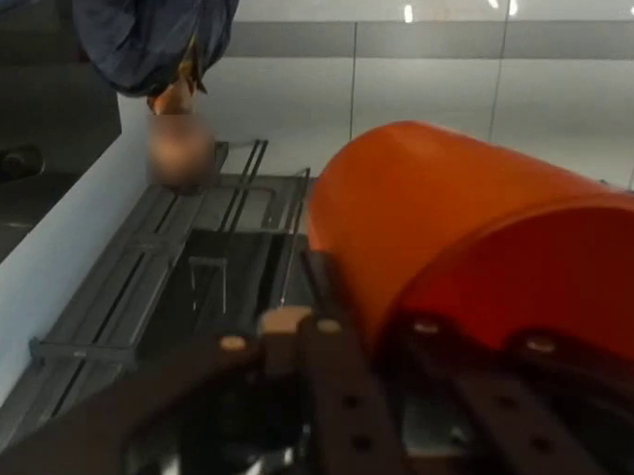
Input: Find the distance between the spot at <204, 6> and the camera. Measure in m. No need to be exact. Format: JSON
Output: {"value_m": 1.66}
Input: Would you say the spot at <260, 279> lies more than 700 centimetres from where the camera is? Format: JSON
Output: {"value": false}
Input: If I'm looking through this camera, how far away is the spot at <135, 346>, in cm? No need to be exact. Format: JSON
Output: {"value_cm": 343}
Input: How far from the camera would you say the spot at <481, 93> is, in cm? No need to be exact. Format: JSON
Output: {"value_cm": 494}
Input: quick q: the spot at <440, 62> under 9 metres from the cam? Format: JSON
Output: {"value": true}
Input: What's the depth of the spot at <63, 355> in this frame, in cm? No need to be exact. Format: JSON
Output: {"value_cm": 325}
